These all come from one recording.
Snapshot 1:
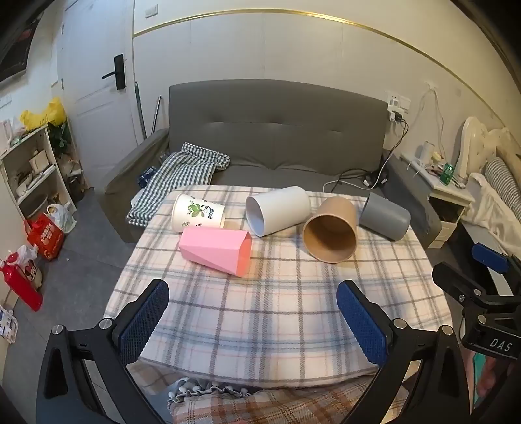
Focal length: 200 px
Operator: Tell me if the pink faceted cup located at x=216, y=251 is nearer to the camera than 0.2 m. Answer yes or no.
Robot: No
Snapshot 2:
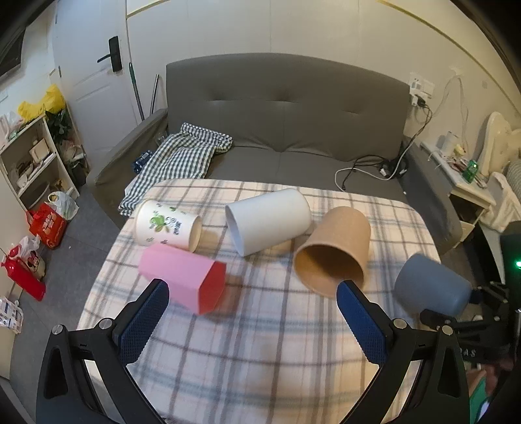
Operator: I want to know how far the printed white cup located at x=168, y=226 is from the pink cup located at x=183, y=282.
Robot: Roughly 0.084 m
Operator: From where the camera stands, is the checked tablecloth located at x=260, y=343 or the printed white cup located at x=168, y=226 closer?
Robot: The checked tablecloth
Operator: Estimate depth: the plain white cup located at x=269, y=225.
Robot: Roughly 0.237 m
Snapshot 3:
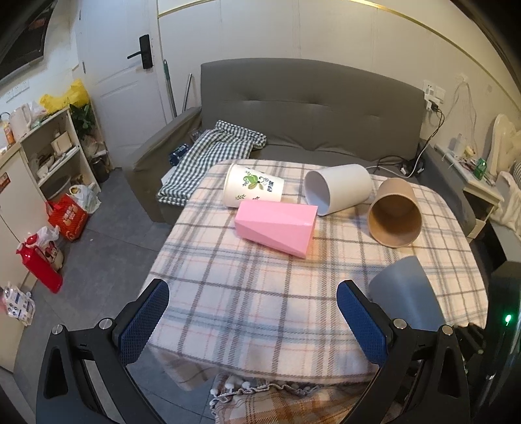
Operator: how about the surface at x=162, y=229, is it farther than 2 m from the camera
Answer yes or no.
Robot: No
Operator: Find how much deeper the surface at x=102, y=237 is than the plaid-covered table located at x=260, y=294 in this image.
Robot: Roughly 0.761 m
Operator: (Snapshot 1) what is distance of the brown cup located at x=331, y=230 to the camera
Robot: Roughly 0.355 m
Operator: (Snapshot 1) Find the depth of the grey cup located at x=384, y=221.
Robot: Roughly 0.324 m
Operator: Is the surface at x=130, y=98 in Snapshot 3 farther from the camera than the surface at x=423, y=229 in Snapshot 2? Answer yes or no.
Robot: Yes
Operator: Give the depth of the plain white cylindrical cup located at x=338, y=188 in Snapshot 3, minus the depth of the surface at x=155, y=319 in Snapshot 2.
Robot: 0.180 m
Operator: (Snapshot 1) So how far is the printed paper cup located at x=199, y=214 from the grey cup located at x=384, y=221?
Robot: Roughly 0.337 m
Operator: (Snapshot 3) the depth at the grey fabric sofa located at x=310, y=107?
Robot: Roughly 0.781 m
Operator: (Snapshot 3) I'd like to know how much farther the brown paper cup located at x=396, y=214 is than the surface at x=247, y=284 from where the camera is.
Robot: Roughly 0.058 m
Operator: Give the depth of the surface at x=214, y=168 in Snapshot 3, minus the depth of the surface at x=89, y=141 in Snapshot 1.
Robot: -0.713 m
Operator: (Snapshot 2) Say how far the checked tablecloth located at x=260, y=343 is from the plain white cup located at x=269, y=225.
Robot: Roughly 0.137 m
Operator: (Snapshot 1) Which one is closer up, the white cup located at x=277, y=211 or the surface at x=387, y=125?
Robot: The white cup located at x=277, y=211
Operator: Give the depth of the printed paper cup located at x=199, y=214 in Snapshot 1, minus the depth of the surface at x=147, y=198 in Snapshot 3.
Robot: -0.431 m
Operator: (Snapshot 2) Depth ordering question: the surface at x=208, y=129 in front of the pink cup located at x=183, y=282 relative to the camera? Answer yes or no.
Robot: No
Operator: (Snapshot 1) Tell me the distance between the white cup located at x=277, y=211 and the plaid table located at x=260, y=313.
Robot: Roughly 0.157 m
